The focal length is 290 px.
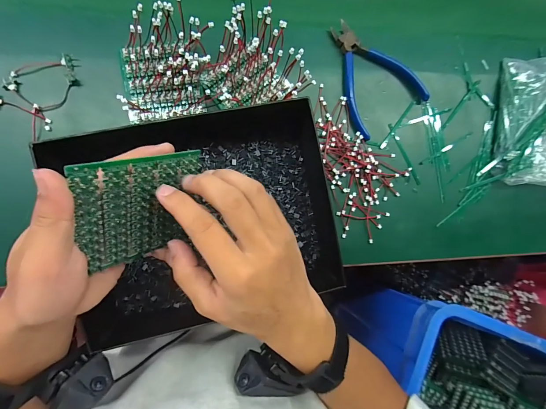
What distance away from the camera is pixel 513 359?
2.072ft

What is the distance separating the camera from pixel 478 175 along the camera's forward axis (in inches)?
15.79

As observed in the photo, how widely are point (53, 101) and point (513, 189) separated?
58.5 centimetres

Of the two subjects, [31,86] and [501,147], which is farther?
[501,147]

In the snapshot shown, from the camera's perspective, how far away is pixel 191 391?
0.249 meters

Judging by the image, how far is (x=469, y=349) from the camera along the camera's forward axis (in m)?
0.627

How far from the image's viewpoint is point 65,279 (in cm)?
17.3

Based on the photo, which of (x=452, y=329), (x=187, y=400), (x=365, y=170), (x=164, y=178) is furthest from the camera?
(x=452, y=329)

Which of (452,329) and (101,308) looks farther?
(452,329)

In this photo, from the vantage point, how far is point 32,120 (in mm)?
313

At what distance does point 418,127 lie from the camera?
1.273 feet

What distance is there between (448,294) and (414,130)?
46.3 centimetres

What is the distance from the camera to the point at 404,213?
1.240 ft

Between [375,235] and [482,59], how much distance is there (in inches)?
11.44

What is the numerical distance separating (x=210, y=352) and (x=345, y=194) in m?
0.239

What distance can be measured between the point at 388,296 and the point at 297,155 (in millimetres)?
396

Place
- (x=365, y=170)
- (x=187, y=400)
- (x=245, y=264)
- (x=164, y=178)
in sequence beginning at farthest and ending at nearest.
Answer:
(x=365, y=170) → (x=187, y=400) → (x=164, y=178) → (x=245, y=264)

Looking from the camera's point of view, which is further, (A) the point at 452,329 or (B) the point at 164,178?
(A) the point at 452,329

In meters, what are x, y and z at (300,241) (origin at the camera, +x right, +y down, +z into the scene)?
(0.031, 0.041, 0.323)

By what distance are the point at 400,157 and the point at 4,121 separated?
0.456 metres

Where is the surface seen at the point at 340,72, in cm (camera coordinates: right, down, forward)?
(8.5, -16.8, 37.4)

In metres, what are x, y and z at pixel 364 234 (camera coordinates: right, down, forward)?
(0.116, 0.037, 0.370)

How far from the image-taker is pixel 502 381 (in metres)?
0.619
